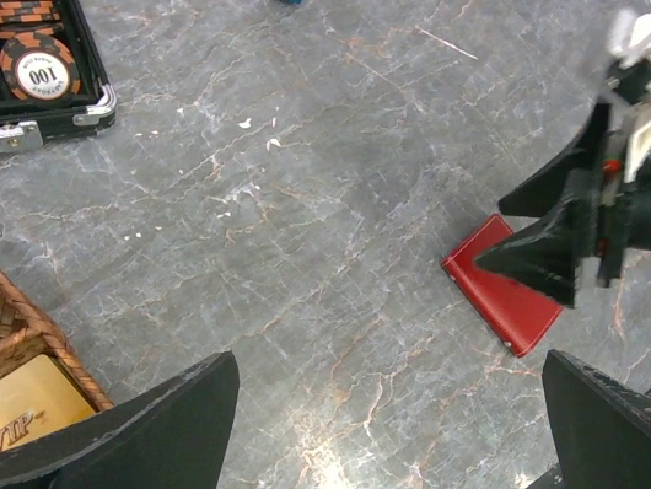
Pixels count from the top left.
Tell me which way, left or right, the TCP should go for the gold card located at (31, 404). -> For the gold card located at (31, 404), it's left.
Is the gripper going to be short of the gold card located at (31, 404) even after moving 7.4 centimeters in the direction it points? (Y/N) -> N
